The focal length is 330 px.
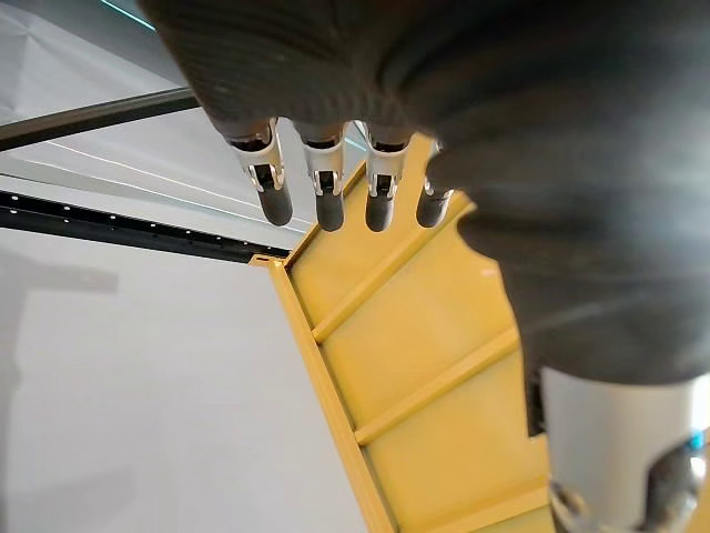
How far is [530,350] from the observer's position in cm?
6.0

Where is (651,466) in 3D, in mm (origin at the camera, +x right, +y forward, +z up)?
(43, 50, -28)

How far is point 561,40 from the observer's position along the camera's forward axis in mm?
42

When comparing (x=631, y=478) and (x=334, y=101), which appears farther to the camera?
(x=334, y=101)

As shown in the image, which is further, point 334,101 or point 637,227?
point 334,101

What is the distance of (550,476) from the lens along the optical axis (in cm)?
6.8

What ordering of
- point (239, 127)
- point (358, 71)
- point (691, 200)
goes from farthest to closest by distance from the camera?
point (239, 127) → point (358, 71) → point (691, 200)

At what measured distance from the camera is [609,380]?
0.162ft

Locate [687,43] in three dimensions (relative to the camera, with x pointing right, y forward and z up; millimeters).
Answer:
(38, 39, 28)

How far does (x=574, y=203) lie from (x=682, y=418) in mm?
34

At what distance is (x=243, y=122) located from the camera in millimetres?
94

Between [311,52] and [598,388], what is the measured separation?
2.93 inches

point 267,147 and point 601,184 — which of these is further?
point 267,147

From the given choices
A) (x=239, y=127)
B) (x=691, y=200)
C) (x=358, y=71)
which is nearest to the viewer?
(x=691, y=200)

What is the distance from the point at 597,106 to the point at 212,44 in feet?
0.217

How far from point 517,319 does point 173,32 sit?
0.269ft

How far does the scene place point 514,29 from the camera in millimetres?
44

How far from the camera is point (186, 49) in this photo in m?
0.066

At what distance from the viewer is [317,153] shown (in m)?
0.148

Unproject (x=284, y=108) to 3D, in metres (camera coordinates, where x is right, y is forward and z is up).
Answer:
(-0.020, 0.084, 0.043)

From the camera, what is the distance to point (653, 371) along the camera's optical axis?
0.153ft
